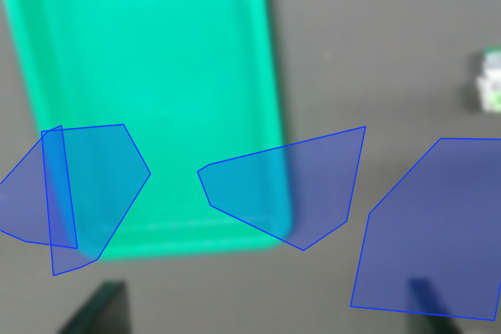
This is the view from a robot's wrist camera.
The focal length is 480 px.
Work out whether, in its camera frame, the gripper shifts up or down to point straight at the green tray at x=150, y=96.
Up.

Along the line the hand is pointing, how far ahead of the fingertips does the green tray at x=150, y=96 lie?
0.370 meters from the fingertips.

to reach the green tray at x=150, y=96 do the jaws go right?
no

